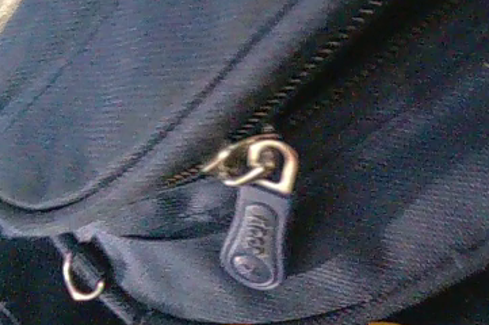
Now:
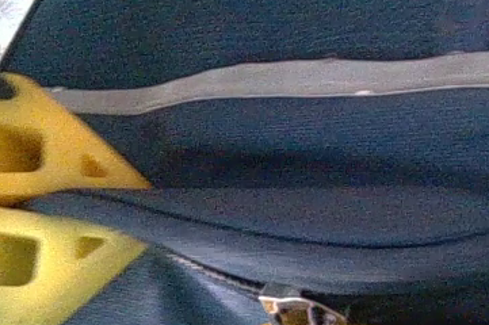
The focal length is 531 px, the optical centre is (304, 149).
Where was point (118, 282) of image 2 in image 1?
on the gripper
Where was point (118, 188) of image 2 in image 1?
moved
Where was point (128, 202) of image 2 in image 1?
on the gripper
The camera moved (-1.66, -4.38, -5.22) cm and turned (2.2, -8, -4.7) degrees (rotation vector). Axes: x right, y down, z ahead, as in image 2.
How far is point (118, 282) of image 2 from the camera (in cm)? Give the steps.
In image 1: it moves with the camera, so can't triangulate
Depth by eye ≈ 11.6 cm
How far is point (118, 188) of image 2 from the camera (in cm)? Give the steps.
In image 1: it moved, so can't triangulate
Depth by eye ≈ 10.5 cm
